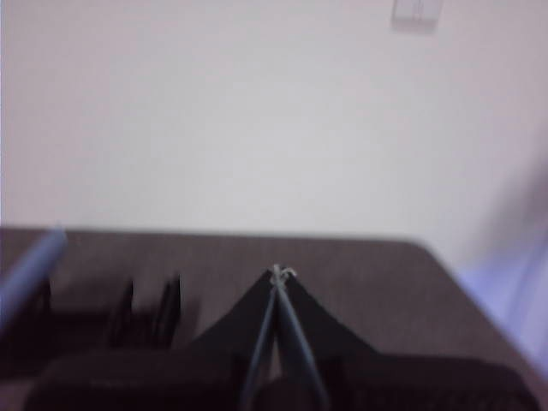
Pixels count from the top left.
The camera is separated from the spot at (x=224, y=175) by 809 mm.
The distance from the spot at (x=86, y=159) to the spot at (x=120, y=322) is 400 mm.
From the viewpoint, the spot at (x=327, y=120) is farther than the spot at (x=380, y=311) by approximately 136 mm.
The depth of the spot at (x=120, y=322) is 524 mm.
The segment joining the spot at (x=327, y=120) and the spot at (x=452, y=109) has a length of 249 mm.
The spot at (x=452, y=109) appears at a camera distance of 772 mm.
